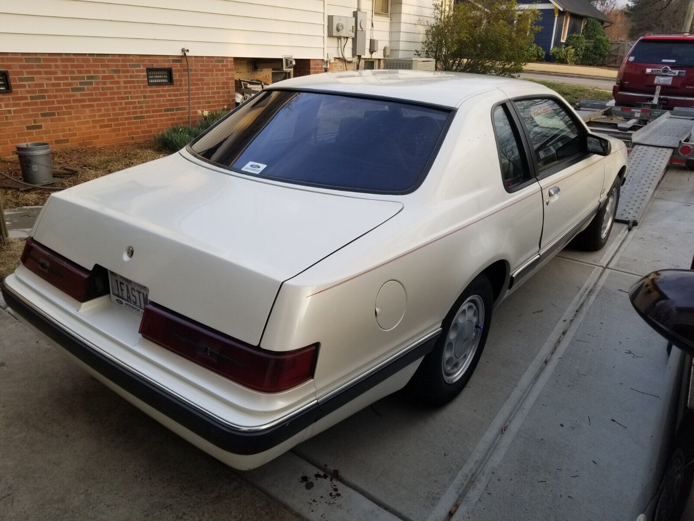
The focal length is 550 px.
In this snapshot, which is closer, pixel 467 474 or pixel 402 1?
pixel 467 474

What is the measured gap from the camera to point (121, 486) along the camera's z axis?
2.40 metres

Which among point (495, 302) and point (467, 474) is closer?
point (467, 474)

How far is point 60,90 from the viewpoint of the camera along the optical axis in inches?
277

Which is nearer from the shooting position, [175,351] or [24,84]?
[175,351]

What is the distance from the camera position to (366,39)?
12.6 metres

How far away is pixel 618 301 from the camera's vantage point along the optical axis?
438 centimetres

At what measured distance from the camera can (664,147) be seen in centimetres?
753

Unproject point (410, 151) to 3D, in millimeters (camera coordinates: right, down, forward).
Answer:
(314, -543, 2756)

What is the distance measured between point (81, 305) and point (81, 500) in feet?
2.67

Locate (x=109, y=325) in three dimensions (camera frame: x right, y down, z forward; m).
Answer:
(-1.00, 0.27, 2.33)

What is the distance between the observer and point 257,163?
113 inches

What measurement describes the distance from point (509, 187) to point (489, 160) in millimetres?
262

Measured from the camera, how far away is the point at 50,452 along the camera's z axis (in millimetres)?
2566

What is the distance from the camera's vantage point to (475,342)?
3139 mm

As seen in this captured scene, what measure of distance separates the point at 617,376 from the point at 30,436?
327cm

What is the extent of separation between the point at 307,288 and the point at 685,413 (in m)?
1.22

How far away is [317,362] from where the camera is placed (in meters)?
1.97

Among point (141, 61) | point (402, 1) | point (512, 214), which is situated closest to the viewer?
point (512, 214)

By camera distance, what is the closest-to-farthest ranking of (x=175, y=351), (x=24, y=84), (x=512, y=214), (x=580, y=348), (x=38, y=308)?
(x=175, y=351)
(x=38, y=308)
(x=512, y=214)
(x=580, y=348)
(x=24, y=84)

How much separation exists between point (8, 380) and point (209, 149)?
1.70 m

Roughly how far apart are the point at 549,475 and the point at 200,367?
1.70 meters

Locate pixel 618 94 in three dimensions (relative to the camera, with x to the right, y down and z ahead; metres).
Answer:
(5.41, -3.29, 11.02)
